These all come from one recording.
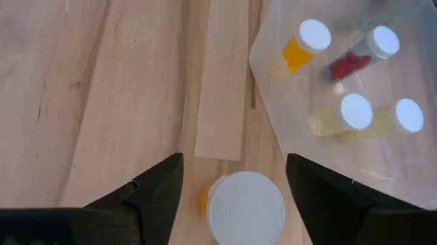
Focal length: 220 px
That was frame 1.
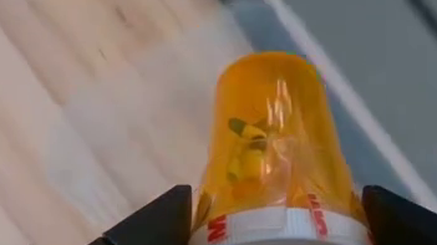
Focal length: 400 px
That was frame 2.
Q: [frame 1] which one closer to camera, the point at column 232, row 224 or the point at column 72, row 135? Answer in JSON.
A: {"estimate": "point at column 232, row 224"}
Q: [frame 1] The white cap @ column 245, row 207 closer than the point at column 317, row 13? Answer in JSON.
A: {"estimate": true}
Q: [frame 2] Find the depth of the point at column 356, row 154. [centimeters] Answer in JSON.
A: {"estimate_cm": 28.3}
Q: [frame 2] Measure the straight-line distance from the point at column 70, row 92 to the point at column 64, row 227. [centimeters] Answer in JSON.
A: {"estimate_cm": 8.2}
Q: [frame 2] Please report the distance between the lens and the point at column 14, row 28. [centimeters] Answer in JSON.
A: {"estimate_cm": 25.9}
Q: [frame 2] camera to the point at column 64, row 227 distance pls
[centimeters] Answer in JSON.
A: {"estimate_cm": 24.0}
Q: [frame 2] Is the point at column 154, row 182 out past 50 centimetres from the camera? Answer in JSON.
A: {"estimate": false}
